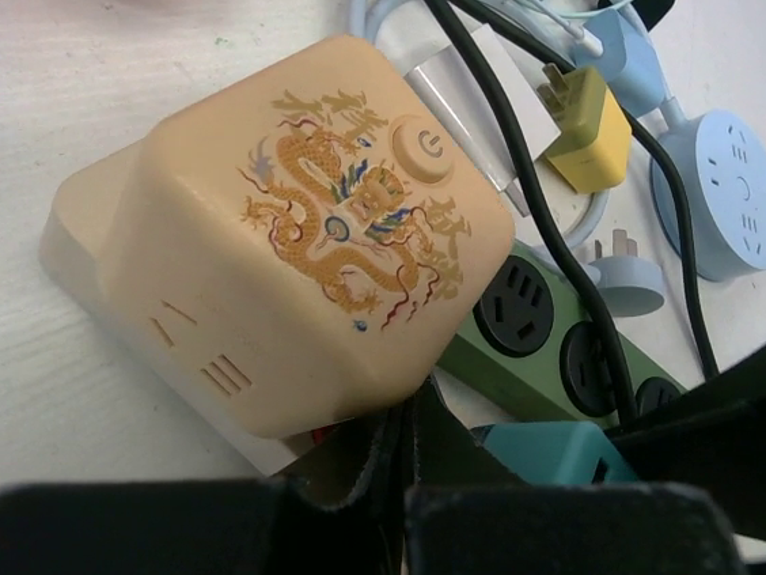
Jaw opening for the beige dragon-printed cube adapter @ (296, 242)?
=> Maybe 0.080 meters.
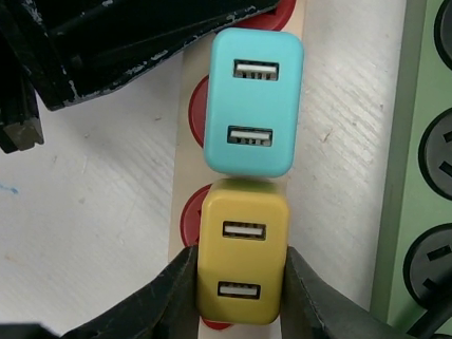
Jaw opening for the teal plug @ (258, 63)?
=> Maybe 0.025 meters.
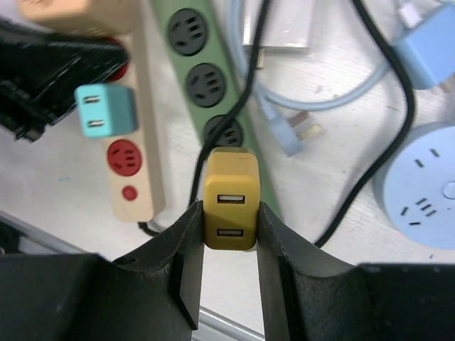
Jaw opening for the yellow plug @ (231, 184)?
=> Maybe 0.026 meters.
